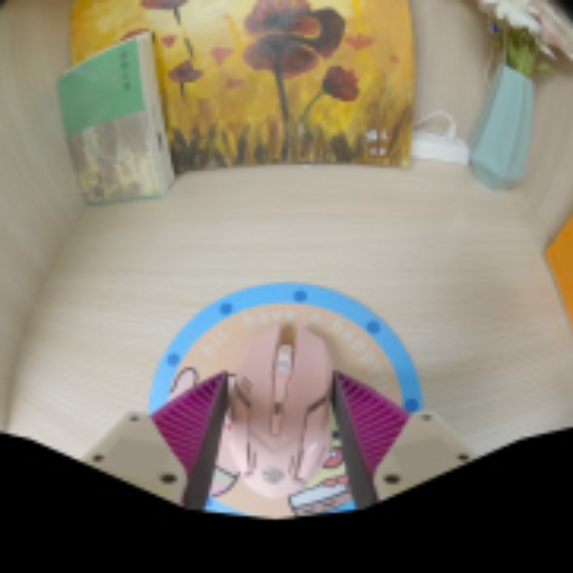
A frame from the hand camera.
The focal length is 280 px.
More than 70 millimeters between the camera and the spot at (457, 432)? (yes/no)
yes
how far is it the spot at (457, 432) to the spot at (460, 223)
~237 millimeters
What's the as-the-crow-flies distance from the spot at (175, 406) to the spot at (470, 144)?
~498 millimeters
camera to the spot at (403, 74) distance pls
~237 millimeters
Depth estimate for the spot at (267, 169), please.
~355 millimeters
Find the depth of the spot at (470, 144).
~327 millimeters
